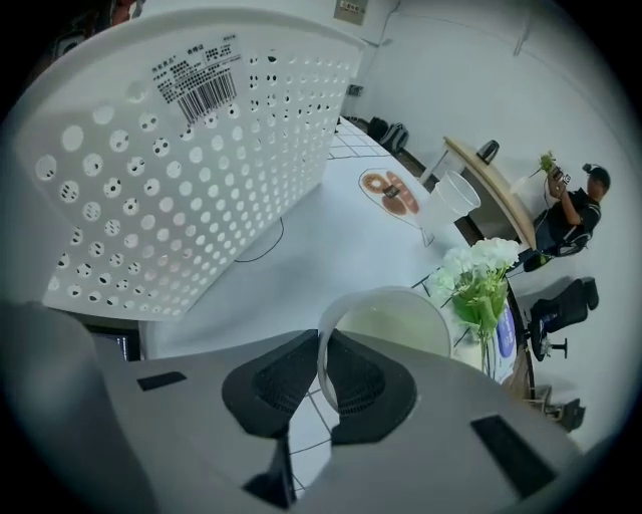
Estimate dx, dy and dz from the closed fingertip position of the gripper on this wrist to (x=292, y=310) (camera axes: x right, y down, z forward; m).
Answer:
(-0.028, 0.010, 0.064)

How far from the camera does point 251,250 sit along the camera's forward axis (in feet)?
0.626

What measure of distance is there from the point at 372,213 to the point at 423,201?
0.152 meters

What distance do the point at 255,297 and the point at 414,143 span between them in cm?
267.4

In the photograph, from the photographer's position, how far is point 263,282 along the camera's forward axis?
17.7 cm

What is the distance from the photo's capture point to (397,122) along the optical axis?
1712 mm

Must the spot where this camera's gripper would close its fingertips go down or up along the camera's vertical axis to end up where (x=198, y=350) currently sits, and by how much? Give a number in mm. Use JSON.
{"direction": "down", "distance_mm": 56}

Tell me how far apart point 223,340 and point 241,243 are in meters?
0.116

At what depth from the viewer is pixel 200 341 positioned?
134 mm

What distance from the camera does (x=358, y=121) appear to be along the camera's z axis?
7.336 ft

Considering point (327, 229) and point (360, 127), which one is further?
point (360, 127)

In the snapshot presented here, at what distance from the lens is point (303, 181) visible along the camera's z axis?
210 mm

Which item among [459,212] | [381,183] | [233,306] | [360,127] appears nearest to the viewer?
[233,306]

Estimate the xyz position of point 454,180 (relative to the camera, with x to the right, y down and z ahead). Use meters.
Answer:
(0.224, -0.129, 0.192)

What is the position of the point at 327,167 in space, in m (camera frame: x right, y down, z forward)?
(0.010, -0.184, 0.286)

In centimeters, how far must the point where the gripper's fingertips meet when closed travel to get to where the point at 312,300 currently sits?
7.2

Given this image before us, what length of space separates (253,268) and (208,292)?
65mm

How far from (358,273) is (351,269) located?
1.1 centimetres

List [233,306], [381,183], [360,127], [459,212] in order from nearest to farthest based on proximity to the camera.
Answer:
[233,306] → [459,212] → [381,183] → [360,127]

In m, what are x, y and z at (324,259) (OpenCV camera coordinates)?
(0.003, 0.004, 0.202)

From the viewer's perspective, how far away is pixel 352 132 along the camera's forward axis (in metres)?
0.384

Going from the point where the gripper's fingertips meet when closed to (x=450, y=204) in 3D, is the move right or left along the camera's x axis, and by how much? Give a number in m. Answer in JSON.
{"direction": "right", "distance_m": 0.203}

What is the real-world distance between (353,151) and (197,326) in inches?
17.98

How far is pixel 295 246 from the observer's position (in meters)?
0.204

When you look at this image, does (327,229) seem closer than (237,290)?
No

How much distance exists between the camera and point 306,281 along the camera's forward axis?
7.35 inches

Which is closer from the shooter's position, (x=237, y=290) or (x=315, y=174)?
(x=237, y=290)
